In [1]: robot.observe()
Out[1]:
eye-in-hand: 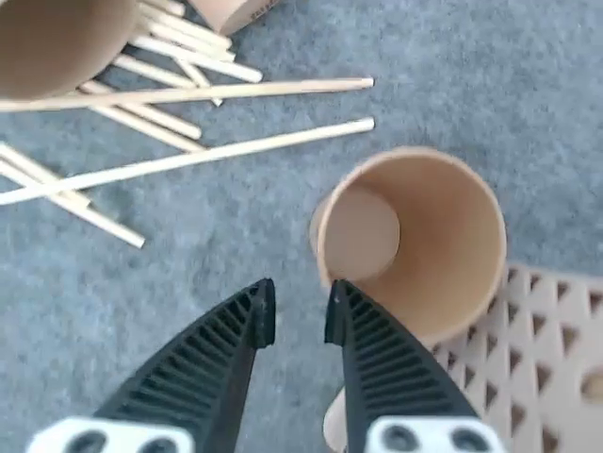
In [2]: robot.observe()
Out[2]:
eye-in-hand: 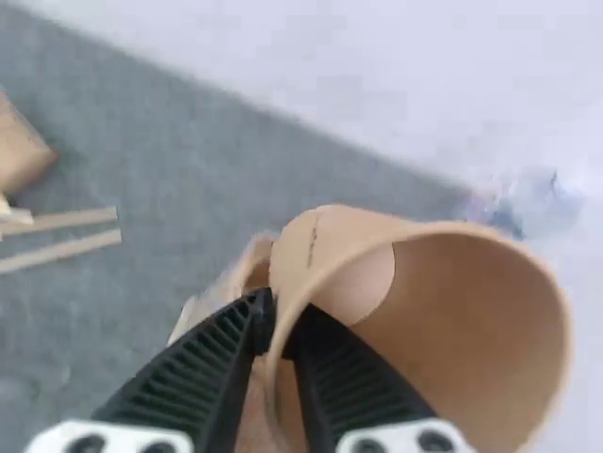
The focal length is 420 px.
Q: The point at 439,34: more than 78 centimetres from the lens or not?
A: no
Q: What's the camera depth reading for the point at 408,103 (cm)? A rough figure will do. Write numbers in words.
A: fifty-one centimetres
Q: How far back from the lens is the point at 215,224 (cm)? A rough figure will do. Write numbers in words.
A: forty-two centimetres
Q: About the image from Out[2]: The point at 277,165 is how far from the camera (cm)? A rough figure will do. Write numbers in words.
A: forty-nine centimetres
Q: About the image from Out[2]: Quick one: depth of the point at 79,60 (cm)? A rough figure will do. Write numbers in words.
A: forty-two centimetres
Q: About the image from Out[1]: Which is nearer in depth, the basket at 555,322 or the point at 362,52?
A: the basket at 555,322
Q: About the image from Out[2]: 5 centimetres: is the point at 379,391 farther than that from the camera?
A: yes
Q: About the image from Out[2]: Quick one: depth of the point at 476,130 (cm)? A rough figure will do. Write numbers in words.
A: fifty-four centimetres
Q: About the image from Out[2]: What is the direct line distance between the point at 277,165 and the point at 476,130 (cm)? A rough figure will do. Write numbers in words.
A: twenty-six centimetres
